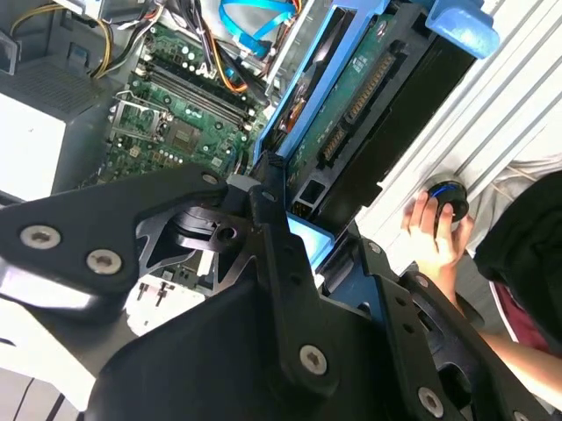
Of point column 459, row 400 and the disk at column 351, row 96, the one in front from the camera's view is point column 459, row 400.
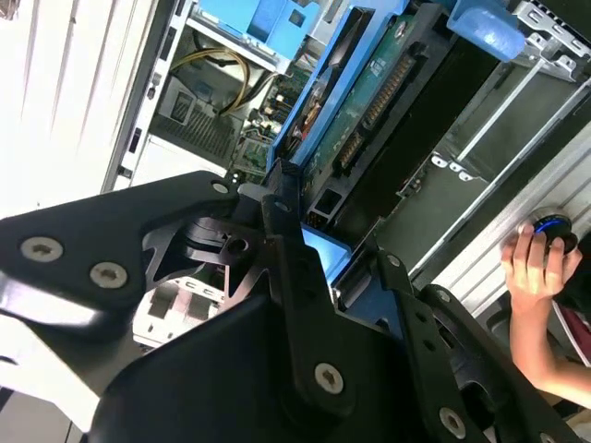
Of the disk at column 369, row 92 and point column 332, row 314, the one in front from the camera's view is point column 332, row 314.
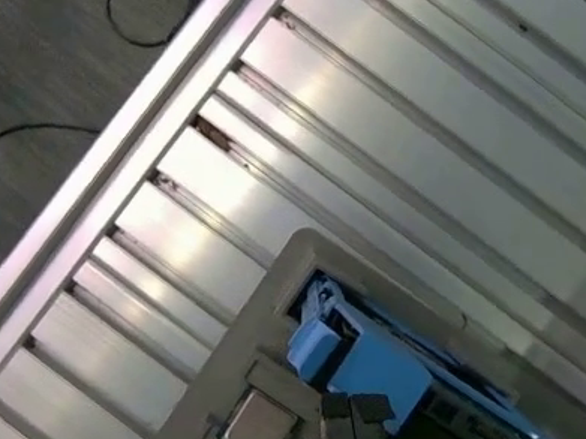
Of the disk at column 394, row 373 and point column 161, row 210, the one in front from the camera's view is the disk at column 394, row 373.
